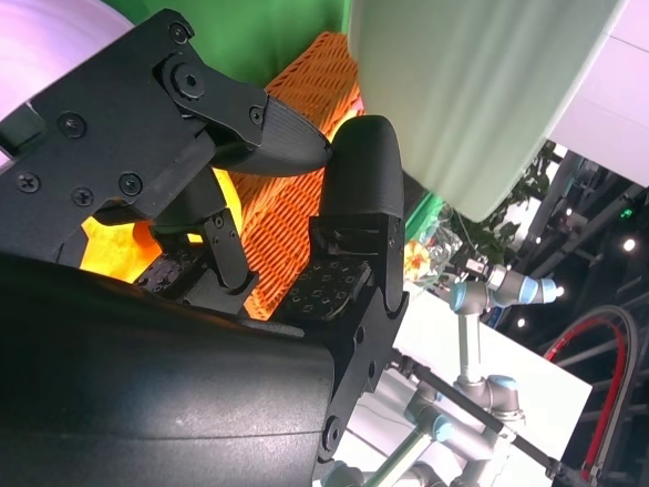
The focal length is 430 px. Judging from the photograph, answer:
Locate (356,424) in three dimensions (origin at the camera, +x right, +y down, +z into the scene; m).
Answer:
(0.131, 0.746, 1.763)

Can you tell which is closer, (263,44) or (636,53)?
(263,44)

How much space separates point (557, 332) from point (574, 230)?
47.38 inches

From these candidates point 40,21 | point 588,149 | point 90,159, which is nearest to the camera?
point 90,159

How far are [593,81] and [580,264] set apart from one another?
330.4cm

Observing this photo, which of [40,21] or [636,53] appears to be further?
[636,53]

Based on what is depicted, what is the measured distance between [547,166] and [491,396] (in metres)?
3.366

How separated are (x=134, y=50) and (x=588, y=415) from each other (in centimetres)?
449.5

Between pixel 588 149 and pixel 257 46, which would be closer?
pixel 257 46

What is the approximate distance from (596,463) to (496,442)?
213.2 cm

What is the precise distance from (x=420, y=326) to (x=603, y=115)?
1555mm

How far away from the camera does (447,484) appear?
1.540 m

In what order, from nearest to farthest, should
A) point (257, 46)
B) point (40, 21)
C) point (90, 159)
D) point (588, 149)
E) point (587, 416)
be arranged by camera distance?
point (90, 159) → point (40, 21) → point (257, 46) → point (588, 149) → point (587, 416)

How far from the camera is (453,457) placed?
1.594 m

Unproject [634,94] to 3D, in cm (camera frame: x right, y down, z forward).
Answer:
(157.6, -75.7, 212.0)

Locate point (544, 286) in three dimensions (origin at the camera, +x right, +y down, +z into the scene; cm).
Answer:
(66.6, 13.1, 127.4)

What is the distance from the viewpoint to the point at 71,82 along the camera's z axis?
6.2cm

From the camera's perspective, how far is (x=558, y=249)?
4.892 m

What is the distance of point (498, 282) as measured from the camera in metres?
1.210

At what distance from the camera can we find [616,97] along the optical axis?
7.146ft

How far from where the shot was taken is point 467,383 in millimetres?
1613

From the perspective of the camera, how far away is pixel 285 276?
434 mm

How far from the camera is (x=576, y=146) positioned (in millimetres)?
2523
